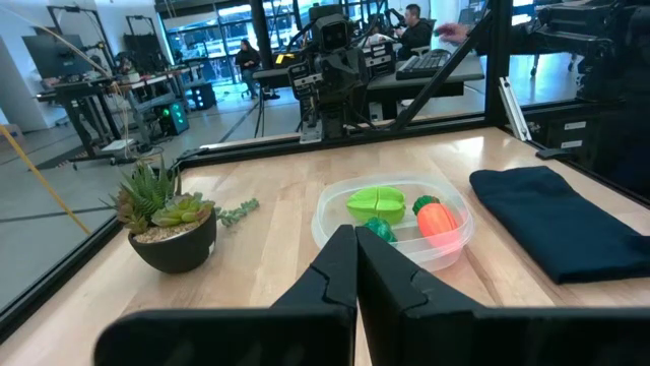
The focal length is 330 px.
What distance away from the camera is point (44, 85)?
11.796ft

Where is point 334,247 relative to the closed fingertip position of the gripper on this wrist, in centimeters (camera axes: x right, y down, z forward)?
(-0.8, -0.3, -2.1)

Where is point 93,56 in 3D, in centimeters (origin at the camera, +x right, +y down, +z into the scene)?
(-268.4, -149.1, 373.2)

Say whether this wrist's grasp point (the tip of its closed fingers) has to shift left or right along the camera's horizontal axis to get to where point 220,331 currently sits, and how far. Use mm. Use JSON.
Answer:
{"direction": "left", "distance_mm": 22}

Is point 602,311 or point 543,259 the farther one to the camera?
point 543,259

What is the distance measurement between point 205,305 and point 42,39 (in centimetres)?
452.3

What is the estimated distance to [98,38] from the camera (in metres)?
4.073

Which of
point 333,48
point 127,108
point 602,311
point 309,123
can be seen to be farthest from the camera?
point 127,108

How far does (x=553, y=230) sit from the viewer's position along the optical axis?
13.94 inches

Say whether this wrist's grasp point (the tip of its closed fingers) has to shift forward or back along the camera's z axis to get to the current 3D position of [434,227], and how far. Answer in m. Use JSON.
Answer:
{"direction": "forward", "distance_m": 0.252}

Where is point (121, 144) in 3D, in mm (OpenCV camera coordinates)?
(-2597, -522, 4105)

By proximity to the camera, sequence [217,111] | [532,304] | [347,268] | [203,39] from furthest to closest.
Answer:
[217,111]
[203,39]
[532,304]
[347,268]

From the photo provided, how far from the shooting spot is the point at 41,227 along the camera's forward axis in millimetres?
2674

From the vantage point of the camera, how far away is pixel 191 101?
4.873m

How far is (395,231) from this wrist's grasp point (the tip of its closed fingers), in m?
0.318

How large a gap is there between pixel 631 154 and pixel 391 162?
59.8 cm

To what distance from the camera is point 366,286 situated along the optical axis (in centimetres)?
8.6

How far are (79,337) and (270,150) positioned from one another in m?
0.512

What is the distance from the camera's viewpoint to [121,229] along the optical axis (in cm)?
53.9

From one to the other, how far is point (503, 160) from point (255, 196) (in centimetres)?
43.8

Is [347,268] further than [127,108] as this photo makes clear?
No

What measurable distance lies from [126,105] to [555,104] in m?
4.510

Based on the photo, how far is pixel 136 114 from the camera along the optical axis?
4.109 m

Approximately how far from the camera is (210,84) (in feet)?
15.886

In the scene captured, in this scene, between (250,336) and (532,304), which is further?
(532,304)

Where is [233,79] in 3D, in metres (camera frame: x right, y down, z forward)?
(-1.394, -1.568, 4.829)

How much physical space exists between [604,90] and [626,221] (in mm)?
517
